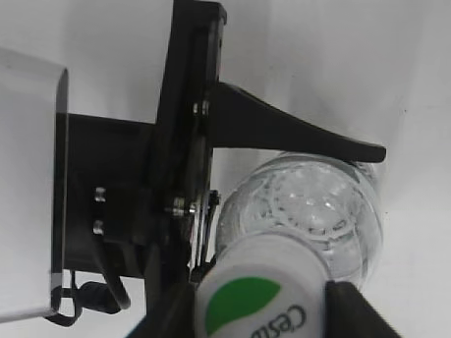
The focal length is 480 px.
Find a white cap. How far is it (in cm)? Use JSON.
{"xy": [260, 300], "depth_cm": 10.3}
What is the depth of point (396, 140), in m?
0.258
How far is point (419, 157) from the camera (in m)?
0.257
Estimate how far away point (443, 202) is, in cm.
26.0
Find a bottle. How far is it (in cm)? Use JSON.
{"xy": [274, 241], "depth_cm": 11.3}
